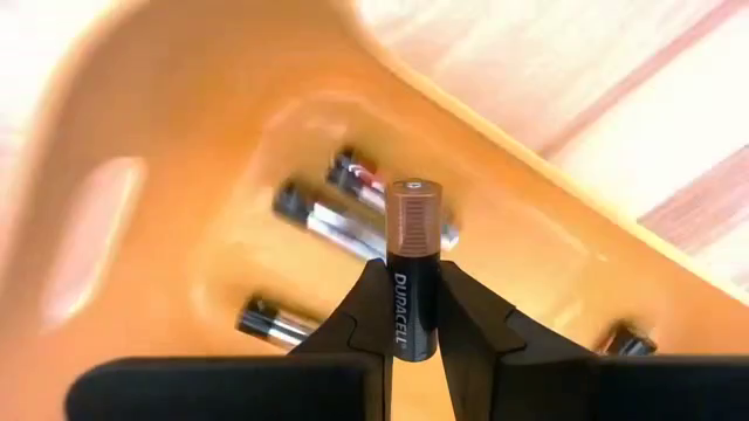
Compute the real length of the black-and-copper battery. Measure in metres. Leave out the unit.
0.05
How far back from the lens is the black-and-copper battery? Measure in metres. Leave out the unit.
0.09
